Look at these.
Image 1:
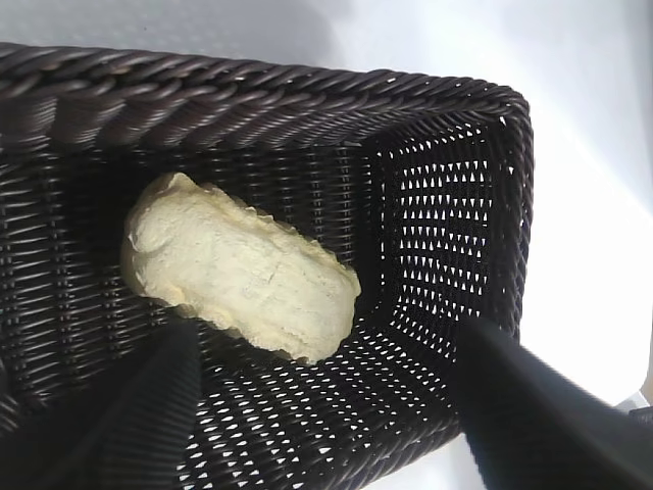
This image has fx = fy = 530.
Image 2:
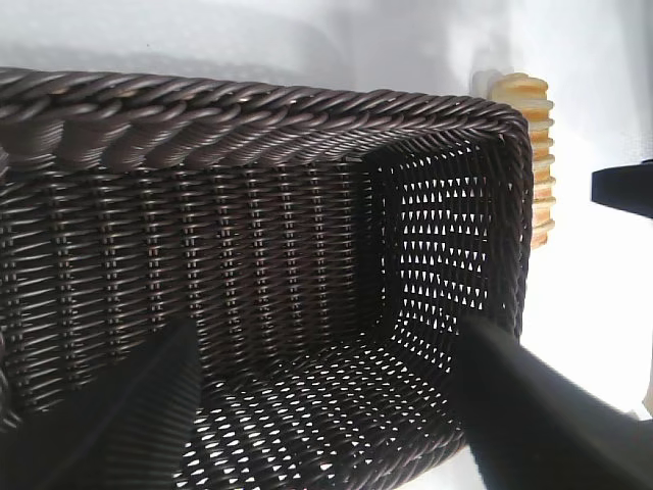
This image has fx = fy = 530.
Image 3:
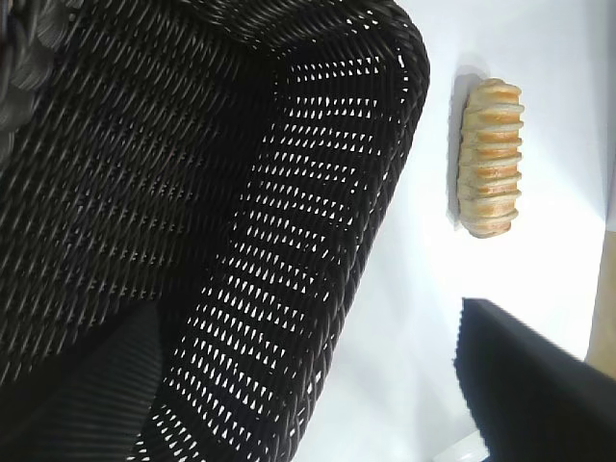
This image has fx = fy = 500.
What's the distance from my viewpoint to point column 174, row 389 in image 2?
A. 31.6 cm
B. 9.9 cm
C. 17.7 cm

B. 9.9 cm

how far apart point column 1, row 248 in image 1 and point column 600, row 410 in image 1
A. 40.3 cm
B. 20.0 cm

B. 20.0 cm

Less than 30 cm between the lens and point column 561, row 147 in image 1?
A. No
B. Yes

A. No

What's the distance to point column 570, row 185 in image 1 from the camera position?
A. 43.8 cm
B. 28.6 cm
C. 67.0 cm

A. 43.8 cm

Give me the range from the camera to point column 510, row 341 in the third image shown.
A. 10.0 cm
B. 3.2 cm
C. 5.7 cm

A. 10.0 cm

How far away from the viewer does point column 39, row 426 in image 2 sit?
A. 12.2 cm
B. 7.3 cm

B. 7.3 cm

